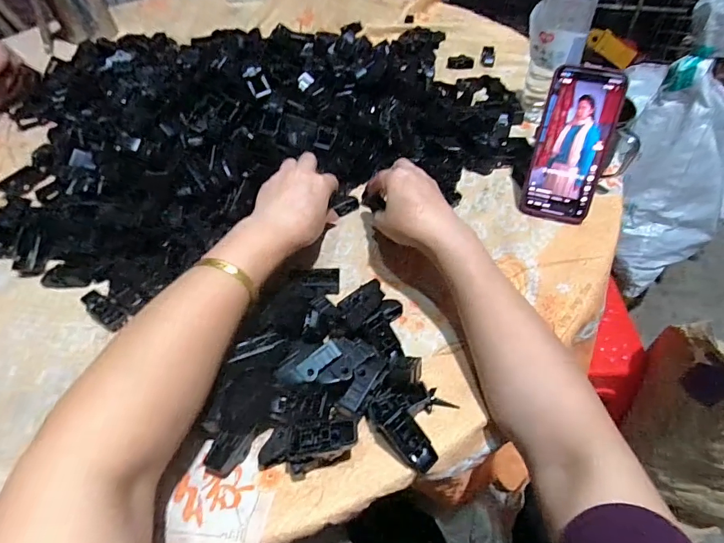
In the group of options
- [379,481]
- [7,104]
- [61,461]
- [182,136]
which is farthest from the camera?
[7,104]

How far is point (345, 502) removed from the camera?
30.6 cm

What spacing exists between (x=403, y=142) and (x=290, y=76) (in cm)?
15.3

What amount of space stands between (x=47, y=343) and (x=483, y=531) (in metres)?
0.50

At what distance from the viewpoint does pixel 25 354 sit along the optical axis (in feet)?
1.33

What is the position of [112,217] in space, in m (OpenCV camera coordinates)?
(-0.256, -0.056, 0.462)

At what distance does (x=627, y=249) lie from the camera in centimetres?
84.2

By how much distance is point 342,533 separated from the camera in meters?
0.50

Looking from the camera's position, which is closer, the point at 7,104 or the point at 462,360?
the point at 462,360

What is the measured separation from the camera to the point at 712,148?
70.5 centimetres

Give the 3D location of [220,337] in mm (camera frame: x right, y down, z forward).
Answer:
(-99, 47, 307)

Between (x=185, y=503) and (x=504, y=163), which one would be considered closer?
(x=185, y=503)

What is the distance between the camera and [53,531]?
0.711 ft

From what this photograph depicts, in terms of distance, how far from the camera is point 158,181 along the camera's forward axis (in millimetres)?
462

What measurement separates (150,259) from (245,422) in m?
0.21

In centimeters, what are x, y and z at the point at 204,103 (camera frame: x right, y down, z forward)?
(-17.2, -18.7, 48.4)

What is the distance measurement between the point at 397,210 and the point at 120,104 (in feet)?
1.18

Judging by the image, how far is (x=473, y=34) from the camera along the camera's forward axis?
29.97 inches

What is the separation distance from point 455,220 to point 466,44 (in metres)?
0.54

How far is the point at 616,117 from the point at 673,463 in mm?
629

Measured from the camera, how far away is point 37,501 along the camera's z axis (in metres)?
0.22

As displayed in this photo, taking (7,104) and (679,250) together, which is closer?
(7,104)

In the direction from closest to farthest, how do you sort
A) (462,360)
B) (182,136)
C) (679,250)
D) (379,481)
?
1. (379,481)
2. (462,360)
3. (182,136)
4. (679,250)
